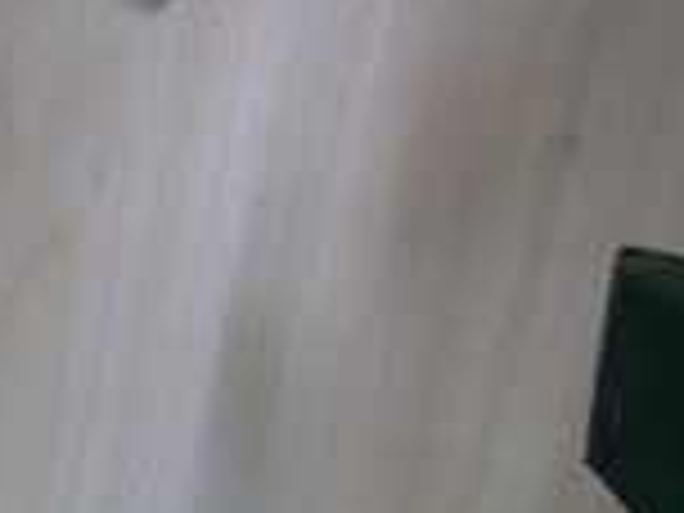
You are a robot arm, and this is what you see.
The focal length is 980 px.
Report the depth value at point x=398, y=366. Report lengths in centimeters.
approx. 18.2 cm
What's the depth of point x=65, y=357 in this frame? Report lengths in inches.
approx. 7.3 in
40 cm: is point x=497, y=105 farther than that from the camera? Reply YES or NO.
NO
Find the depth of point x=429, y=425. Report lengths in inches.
approx. 7.1 in
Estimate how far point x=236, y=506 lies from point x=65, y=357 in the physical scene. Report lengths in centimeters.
approx. 4.3 cm
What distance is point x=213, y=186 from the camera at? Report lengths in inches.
approx. 7.4 in
